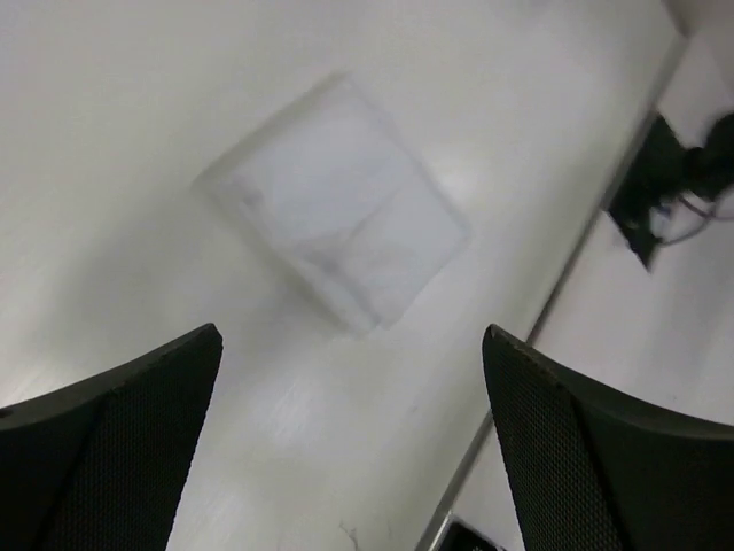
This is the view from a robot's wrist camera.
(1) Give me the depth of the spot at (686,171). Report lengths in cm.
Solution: Around 54.5 cm.
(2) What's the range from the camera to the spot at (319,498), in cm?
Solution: Around 38.1 cm.
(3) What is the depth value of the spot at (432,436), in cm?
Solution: Around 44.1 cm.
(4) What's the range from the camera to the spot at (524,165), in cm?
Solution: Around 51.3 cm.
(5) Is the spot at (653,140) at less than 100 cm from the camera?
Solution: Yes.
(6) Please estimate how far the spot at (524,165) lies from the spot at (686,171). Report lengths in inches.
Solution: Around 8.4 in.
